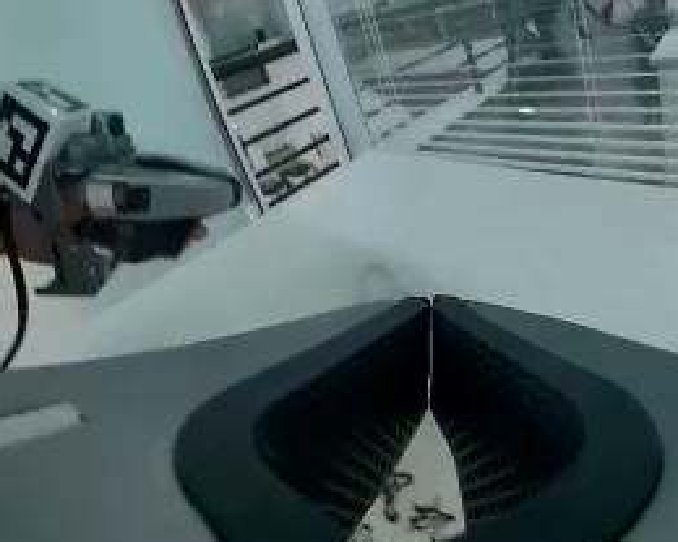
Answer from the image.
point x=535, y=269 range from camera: 14.9 in
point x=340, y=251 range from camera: 21.4 in
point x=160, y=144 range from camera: 57.9 in
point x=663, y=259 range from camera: 12.1 in
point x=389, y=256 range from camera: 19.5 in
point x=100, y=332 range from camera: 22.6 in
